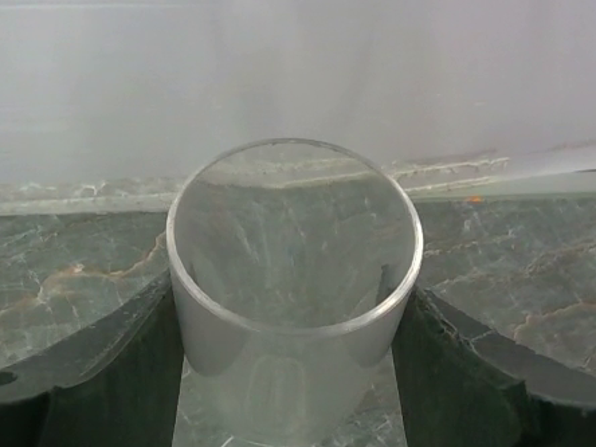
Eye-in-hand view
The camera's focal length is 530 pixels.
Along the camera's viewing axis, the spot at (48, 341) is 30.1 cm out.
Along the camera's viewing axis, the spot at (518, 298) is 34.9 cm out.
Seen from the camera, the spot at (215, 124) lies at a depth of 31.1 cm.
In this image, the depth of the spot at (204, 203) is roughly 12.5 cm.
